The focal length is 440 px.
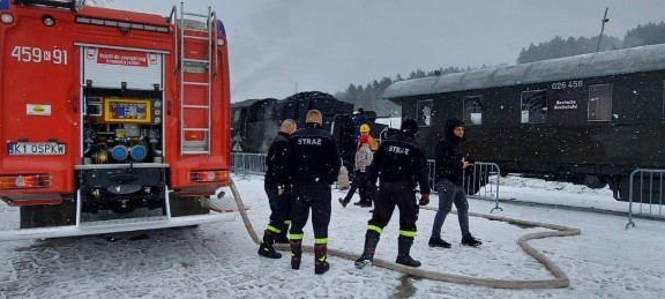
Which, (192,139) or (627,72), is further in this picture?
(627,72)

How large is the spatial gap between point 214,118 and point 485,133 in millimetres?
8181

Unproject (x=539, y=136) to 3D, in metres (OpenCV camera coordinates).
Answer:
(4.78, -0.30, 10.51)

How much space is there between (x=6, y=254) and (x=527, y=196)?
1141 centimetres

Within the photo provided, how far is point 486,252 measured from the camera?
5759mm

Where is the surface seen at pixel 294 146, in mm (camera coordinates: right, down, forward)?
(-420, -38, 4728)

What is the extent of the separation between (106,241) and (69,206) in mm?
1221

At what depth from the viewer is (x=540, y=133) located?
10.5 m

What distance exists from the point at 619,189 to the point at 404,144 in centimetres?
725

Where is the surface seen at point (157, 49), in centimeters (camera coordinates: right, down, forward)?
(-206, -118, 496)

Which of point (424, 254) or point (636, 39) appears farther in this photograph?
point (636, 39)

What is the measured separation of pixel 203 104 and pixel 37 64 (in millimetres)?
1763

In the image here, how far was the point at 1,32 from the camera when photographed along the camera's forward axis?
163 inches

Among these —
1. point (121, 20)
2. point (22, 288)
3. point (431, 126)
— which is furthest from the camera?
point (431, 126)

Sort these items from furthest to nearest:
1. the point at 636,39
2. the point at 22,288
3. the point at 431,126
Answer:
the point at 636,39
the point at 431,126
the point at 22,288

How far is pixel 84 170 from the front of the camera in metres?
4.49

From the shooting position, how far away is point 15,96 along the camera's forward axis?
4.20 metres

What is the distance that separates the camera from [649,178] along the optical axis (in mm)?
9122

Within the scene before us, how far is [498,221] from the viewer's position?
314 inches

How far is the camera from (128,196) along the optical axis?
4.68 m

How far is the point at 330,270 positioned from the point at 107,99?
3.26m

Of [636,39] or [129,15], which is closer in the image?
[129,15]

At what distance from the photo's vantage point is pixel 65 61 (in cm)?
446
